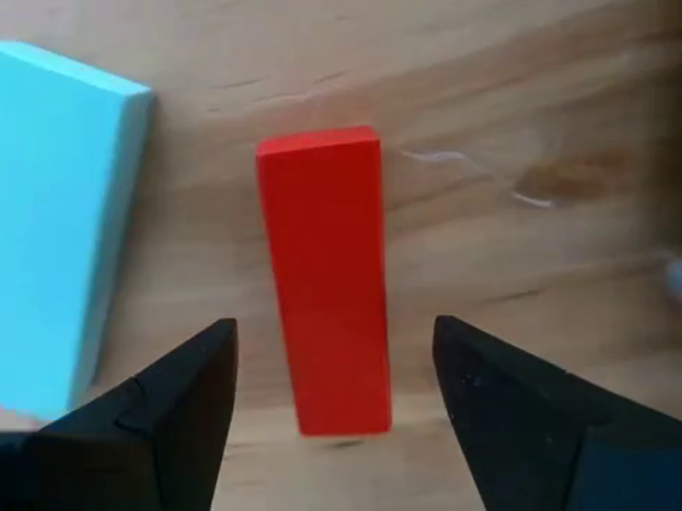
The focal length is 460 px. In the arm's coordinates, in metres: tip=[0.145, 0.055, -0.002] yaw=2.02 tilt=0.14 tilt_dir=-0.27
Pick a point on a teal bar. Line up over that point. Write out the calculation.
Teal bar: pixel (47, 226)
Going straight down, the gripper lands at: (342, 334)
Error right in the picture ≈ -0.068 m
Error up in the picture ≈ 0.024 m
Picture right, in the arm's axes = (cos(yaw), sin(yaw)) = (cos(2.02), sin(2.02)) = (-0.434, 0.901)
Picture up, in the arm's axes = (-sin(yaw), cos(yaw)) = (-0.901, -0.434)
Move = error right * picture right + error up * picture up = -0.068 * (-0.434, 0.901) + 0.024 * (-0.901, -0.434) = (0.008, -0.072) m
New position = tip + move = (0.145, 0.055) + (0.008, -0.072) = (0.153, -0.017) m
Distance to move = sqrt(0.008^2 + (-0.072)^2) = 0.072 m
Already lined up (within 0.02 m)? 0.072 >= 0.02, so no
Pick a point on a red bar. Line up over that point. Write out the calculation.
Red bar: pixel (323, 270)
Going straight down, the gripper lands at: (342, 334)
Error right in the picture ≈ -0.006 m
Error up in the picture ≈ 0.016 m
Picture right, in the arm's axes = (cos(yaw), sin(yaw)) = (cos(2.02), sin(2.02)) = (-0.434, 0.901)
Picture up, in the arm's axes = (-sin(yaw), cos(yaw)) = (-0.901, -0.434)
Move = error right * picture right + error up * picture up = -0.006 * (-0.434, 0.901) + 0.016 * (-0.901, -0.434) = (-0.012, -0.012) m
New position = tip + move = (0.145, 0.055) + (-0.012, -0.012) = (0.133, 0.043) m
Distance to move = sqrt((-0.012)^2 + (-0.012)^2) = 0.017 m
Already lined up (within 0.02 m)? 0.017 < 0.02, so yes
